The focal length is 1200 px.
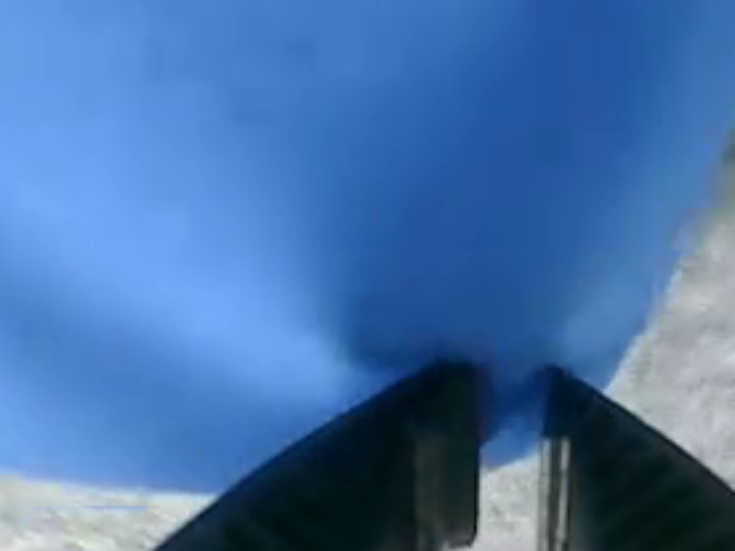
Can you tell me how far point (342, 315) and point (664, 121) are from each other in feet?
0.16

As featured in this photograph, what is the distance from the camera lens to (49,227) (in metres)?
0.14

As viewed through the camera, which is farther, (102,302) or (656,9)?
(102,302)

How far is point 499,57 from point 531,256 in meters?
0.03

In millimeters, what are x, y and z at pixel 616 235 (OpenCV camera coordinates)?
(27, -4, 129)

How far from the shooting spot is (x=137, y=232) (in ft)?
0.47

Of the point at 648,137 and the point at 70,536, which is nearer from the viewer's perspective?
the point at 648,137

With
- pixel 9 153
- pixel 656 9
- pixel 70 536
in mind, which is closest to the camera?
pixel 656 9

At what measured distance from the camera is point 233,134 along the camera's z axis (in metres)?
0.13

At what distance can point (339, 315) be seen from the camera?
145mm

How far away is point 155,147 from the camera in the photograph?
132mm

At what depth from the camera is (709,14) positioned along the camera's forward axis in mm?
108

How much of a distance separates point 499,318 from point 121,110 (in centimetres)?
4.8

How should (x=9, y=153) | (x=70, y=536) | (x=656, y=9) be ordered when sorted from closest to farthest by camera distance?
(x=656, y=9)
(x=9, y=153)
(x=70, y=536)

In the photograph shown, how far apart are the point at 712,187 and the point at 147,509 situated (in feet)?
0.34

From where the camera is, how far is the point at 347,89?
0.12 m

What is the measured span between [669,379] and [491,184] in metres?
0.04

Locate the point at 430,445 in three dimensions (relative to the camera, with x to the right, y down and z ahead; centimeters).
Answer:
(0.6, 1.7, 12.0)

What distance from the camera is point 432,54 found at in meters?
0.12

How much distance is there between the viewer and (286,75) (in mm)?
122

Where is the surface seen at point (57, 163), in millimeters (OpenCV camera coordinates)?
(-33, -12, 136)

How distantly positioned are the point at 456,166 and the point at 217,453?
0.06 metres

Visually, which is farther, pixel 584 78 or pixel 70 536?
pixel 70 536
